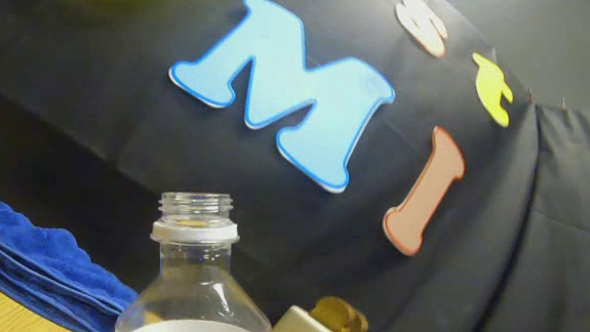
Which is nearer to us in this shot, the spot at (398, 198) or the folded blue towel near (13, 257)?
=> The folded blue towel near (13, 257).
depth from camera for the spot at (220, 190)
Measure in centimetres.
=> 50.2 centimetres.
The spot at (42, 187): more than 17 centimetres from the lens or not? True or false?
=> True.
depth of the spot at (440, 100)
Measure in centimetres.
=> 76.5 centimetres.
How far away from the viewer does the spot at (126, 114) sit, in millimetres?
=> 469 millimetres.
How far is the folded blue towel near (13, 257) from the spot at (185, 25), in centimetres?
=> 52.0 centimetres.
